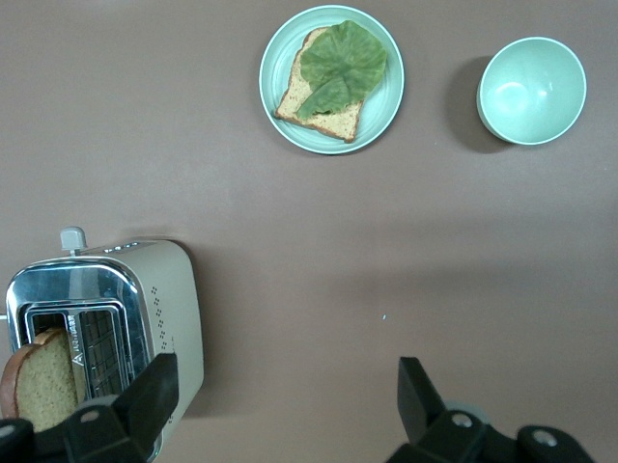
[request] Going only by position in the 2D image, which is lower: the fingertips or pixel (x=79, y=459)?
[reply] Pixel (x=79, y=459) is lower in the 2D image.
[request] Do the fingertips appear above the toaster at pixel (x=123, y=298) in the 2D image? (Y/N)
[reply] N.
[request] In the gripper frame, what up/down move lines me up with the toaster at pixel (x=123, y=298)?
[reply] You'd move 2.4 cm down.
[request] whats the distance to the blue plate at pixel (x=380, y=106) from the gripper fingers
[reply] I estimate 45.0 cm.
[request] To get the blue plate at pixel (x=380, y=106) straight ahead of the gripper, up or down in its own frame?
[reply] Go up.
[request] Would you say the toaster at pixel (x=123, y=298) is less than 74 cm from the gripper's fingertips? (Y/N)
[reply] Y.
